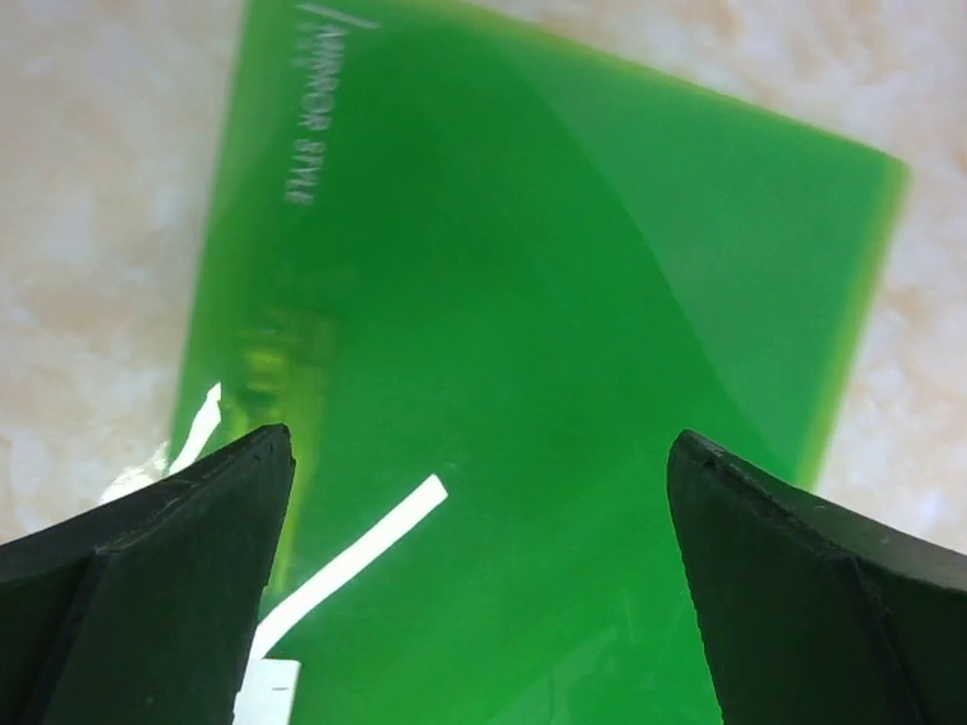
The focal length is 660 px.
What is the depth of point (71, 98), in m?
0.197
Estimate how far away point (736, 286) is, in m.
0.249
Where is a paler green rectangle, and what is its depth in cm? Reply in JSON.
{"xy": [544, 252], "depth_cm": 23.3}
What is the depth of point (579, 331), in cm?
24.0
